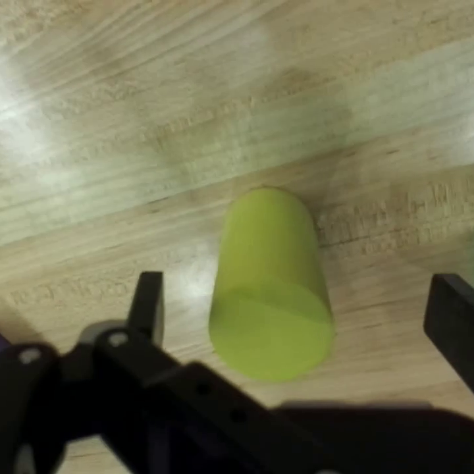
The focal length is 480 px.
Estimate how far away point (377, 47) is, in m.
0.175
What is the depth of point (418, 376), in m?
0.238
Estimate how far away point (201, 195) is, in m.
0.209
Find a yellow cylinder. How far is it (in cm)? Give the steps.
Pixel: (270, 308)
Edge pixels: (213, 295), (322, 274)
Apparent size = sqrt((322 - 213)**2 + (295 - 274)**2) = 111 px
Physical size ~ 3.5 cm
Depth = focal length * physical size / apparent size = 480 * 3.5 / 111 = 15.1 cm
